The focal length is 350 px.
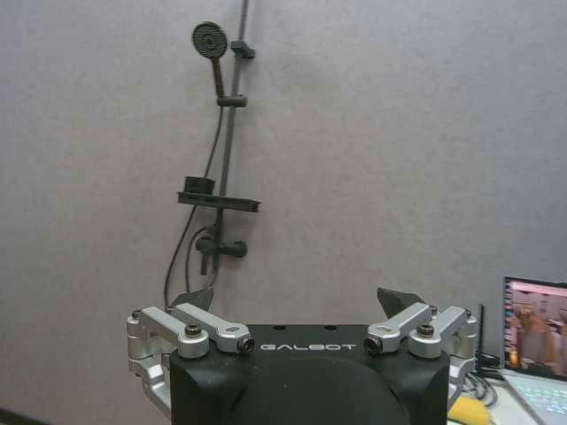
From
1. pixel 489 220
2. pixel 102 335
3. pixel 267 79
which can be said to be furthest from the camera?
pixel 102 335

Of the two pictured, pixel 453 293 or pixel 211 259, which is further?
pixel 211 259

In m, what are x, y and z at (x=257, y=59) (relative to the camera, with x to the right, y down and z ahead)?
(-0.082, -0.579, 1.288)

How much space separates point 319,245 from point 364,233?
0.526ft

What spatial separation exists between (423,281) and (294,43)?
0.940 m

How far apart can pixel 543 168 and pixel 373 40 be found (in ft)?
2.208

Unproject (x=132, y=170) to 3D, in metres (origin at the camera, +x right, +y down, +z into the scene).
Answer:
(-0.604, -0.185, 1.426)

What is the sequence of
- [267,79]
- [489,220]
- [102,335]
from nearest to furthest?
[489,220], [267,79], [102,335]

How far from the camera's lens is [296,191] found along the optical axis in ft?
4.072

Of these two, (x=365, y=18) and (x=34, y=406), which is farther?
(x=34, y=406)

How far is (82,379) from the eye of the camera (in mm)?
1479

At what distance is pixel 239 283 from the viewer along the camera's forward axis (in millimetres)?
1294

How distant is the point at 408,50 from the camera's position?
45.08 inches

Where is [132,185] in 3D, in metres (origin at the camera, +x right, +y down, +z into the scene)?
(-0.603, -0.122, 1.424)

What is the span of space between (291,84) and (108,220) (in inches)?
36.56

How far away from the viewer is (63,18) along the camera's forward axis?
154.6cm

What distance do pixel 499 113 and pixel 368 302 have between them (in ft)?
2.389

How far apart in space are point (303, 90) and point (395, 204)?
0.516 m

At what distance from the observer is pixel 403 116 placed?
114.8cm

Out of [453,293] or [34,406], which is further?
[34,406]

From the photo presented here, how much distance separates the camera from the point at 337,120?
120.6 cm

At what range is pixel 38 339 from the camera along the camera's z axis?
5.085 ft

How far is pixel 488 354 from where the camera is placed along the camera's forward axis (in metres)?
1.032
